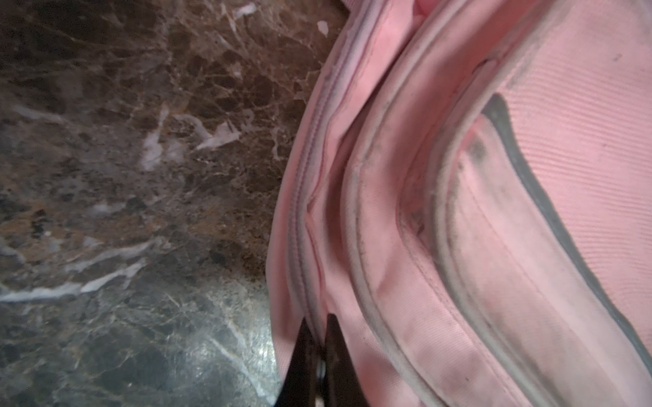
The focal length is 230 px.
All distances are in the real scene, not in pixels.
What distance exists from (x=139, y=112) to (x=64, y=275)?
74 mm

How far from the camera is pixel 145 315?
0.352 ft

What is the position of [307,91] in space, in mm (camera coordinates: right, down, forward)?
(-6, -50, 116)

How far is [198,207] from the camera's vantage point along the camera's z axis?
0.109 m

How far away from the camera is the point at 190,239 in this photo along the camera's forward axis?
4.30 inches

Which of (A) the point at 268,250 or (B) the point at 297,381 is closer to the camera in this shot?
(B) the point at 297,381

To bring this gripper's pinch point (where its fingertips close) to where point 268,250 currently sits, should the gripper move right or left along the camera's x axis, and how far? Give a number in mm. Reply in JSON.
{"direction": "left", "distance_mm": 25}

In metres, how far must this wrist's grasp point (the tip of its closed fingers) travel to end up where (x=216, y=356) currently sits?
0.062

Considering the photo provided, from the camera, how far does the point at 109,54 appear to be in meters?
0.096

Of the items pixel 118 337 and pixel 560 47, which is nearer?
pixel 560 47

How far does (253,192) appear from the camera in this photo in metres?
0.114

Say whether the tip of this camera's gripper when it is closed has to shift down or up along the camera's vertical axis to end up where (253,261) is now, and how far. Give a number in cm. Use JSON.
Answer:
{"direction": "up", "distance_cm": 2.0}

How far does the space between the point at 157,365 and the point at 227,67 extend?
137 mm

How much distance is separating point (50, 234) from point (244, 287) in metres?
0.083

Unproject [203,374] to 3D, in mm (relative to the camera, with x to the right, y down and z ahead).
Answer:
(-58, 85, 115)

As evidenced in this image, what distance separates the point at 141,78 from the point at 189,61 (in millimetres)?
21

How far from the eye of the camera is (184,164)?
106mm

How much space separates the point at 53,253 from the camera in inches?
3.83

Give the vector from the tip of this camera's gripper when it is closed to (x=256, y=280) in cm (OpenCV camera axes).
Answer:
(-3.2, -1.1, 2.4)

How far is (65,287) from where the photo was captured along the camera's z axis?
0.099 m

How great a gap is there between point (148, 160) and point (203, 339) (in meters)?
0.085

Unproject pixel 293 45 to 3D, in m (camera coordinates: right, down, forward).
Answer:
(-0.013, -0.070, 0.113)

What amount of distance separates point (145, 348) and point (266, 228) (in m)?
0.077

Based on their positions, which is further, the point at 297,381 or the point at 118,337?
the point at 118,337

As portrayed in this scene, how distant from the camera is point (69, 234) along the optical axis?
9.8 cm
